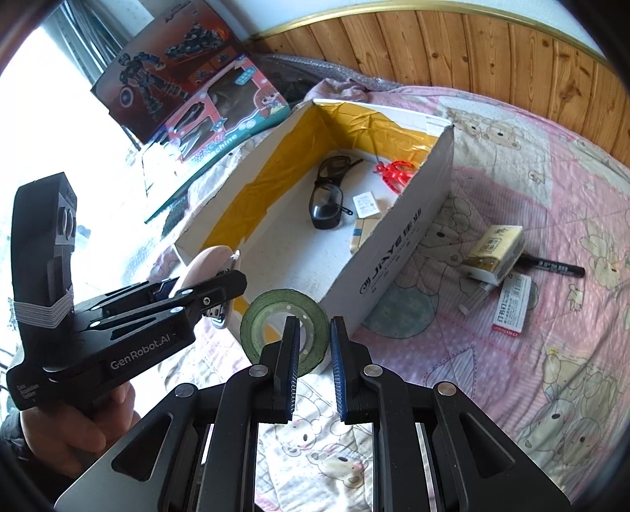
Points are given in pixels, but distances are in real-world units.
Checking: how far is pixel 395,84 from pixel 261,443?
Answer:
74 cm
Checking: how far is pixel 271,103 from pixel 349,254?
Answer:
40 cm
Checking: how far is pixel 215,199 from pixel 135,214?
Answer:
53 cm
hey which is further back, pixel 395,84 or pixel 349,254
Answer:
Pixel 395,84
